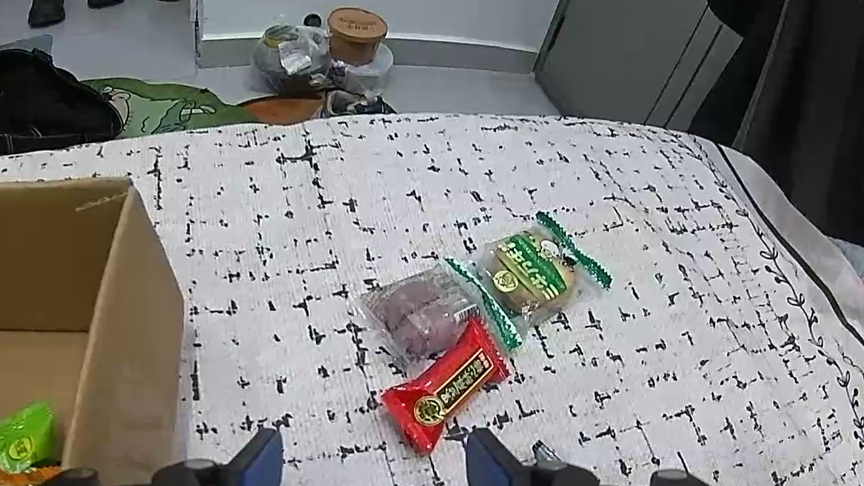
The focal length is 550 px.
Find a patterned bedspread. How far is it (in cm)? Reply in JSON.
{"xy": [734, 354], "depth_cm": 28.9}
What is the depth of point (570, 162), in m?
0.38
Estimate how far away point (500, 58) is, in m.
1.40
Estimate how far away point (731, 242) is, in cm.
36.9
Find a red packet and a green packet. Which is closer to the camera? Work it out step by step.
Red packet: at (426, 401), depth ≈ 24.6 cm
Green packet: at (524, 278), depth ≈ 29.3 cm
Compare the depths: 24.6 < 29.3
Closer to the camera: red packet
